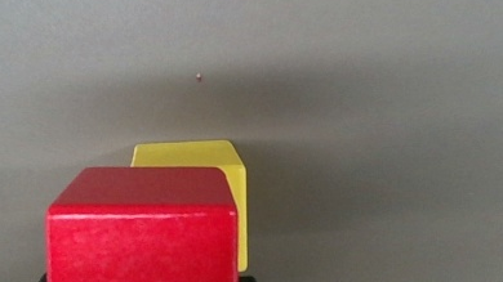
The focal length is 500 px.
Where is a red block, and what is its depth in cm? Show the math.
Location: (142, 247)
Opposite edges: (48, 275), (236, 275)
Size in the image = 236 - 48 = 188 px
Actual size ≈ 4.9 cm
Depth = focal length × actual size / size in the image = 500 × 4.9 / 188 = 13.0 cm
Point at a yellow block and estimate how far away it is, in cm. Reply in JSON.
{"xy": [219, 155], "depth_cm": 23.4}
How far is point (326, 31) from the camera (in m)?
0.25
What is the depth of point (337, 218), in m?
0.27
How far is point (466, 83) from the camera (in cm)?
25.9
